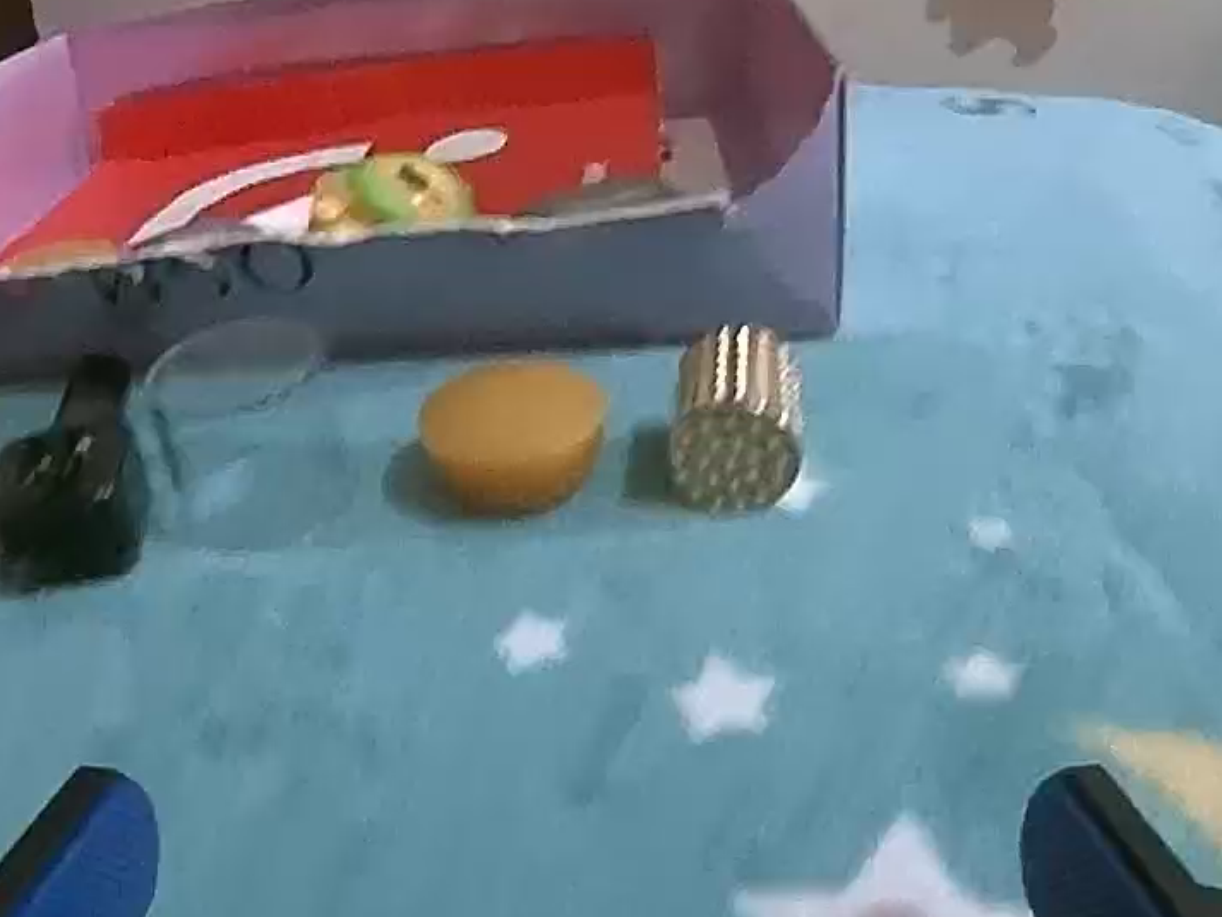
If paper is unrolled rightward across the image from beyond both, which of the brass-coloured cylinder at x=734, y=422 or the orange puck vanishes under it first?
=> The orange puck.
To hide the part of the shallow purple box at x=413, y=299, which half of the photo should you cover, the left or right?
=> Left.
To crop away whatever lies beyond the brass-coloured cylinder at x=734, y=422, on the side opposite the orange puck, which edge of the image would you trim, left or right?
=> Right.
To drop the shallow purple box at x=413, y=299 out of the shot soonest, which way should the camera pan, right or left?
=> Right.
